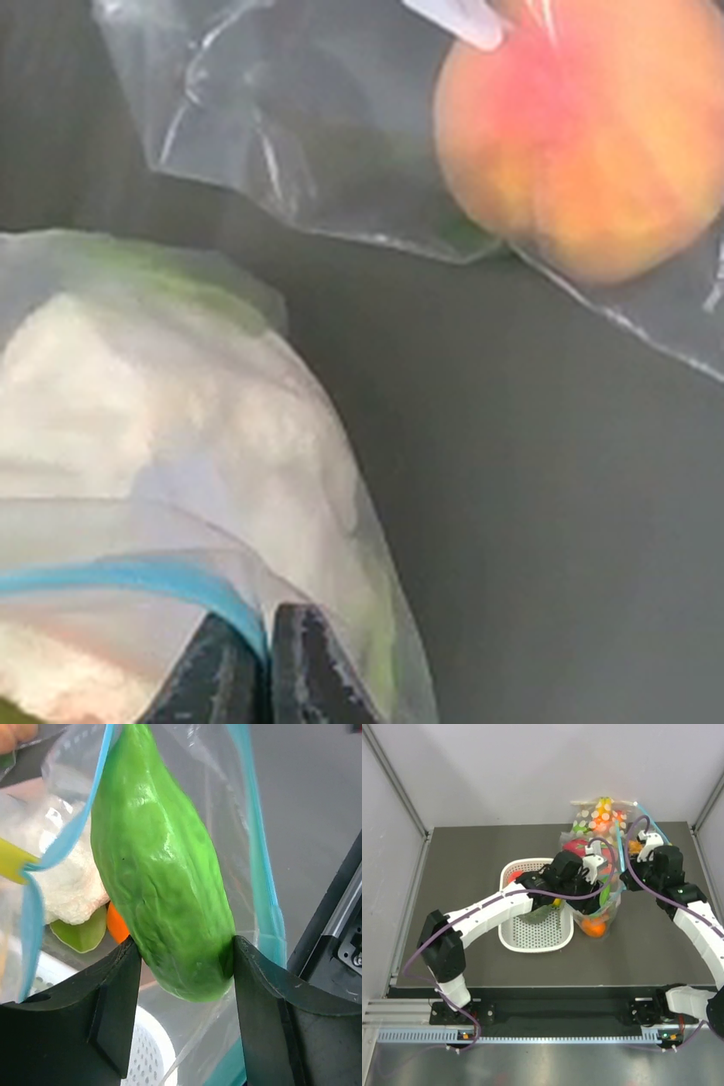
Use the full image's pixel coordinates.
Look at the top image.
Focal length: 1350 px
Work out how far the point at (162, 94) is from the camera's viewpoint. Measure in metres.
Around 0.361 m.
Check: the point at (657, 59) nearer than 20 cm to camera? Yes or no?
No.
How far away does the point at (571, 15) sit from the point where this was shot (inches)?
Around 11.7 in.
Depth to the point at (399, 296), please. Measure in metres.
Around 0.366 m.
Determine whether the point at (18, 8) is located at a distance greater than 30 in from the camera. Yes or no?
No.
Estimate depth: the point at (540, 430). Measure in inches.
Around 13.8 in.
